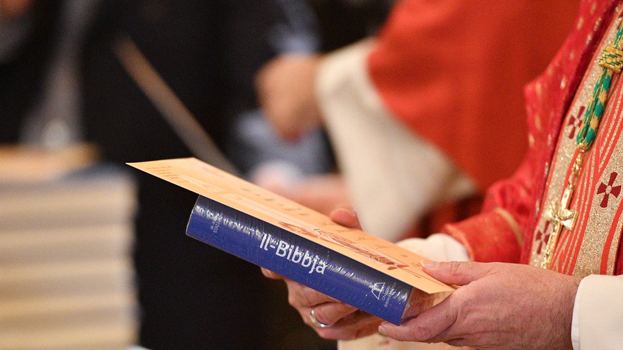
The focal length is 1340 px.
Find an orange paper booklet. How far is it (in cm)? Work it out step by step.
Position in the image: (300, 241)
Endpoints: (132, 163), (429, 304)
Span in pixels = √((429 − 132)² + (304 − 163)²) = 329 px
Physical span ≈ 27.3 cm
Distance from the camera = focal length × physical span / span in pixels = 1340 × 27.3 / 329 = 111.2 cm
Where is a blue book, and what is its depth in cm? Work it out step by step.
Position in the image: (305, 262)
Endpoints: (190, 215), (424, 308)
Span in pixels = √((424 − 190)² + (308 − 215)²) = 252 px
Physical span ≈ 20.9 cm
Distance from the camera = focal length × physical span / span in pixels = 1340 × 20.9 / 252 = 111.1 cm
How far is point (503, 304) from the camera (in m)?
1.10
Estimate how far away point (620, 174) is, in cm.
117.0
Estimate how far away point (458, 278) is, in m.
1.12
